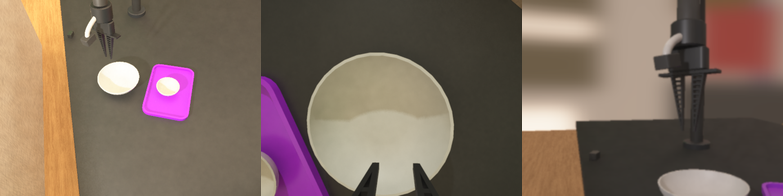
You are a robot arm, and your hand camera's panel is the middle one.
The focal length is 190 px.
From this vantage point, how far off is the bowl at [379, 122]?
24.6 centimeters
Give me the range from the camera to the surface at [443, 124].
21.3 centimeters
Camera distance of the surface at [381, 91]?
24.0 centimeters
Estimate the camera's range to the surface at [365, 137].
25.1 centimeters
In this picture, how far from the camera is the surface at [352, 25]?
23.7 centimeters
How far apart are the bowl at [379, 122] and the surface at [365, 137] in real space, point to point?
2.8 centimeters
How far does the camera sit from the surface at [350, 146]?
24.9 centimeters
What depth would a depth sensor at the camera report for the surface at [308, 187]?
27.2 centimeters
